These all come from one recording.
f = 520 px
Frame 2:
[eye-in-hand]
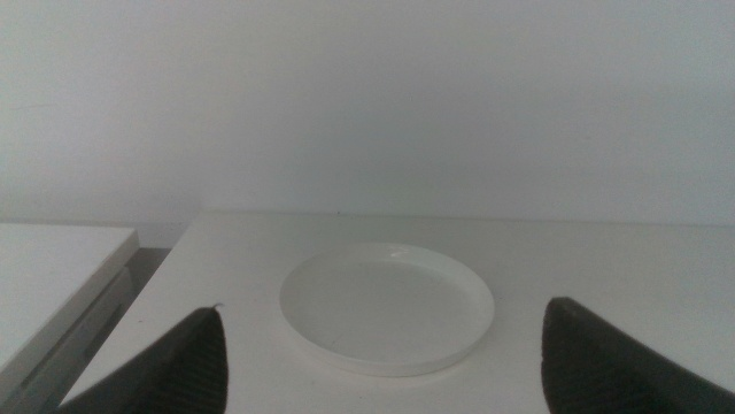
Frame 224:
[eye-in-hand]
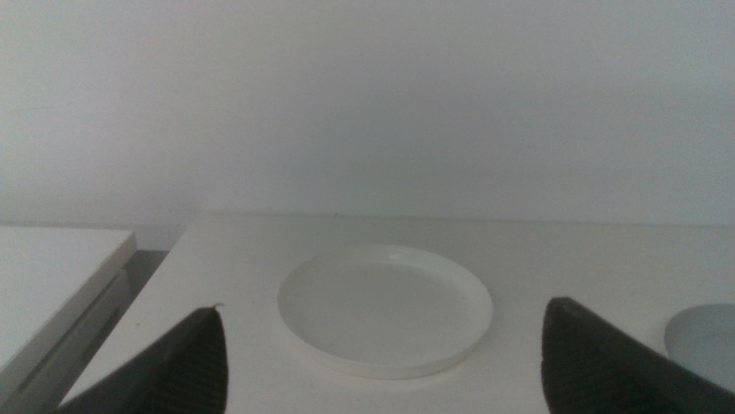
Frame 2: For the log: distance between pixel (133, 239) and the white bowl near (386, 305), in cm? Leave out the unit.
33.5

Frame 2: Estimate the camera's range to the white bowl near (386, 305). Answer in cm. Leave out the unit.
48.1

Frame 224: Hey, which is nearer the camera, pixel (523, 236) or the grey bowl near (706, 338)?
grey bowl near (706, 338)

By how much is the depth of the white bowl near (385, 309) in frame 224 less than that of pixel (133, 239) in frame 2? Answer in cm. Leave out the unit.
15.1

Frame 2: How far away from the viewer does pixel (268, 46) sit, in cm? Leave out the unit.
57.4

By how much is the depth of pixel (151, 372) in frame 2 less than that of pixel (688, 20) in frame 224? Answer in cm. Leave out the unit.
47.4

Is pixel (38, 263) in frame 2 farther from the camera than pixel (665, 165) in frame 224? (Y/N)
N

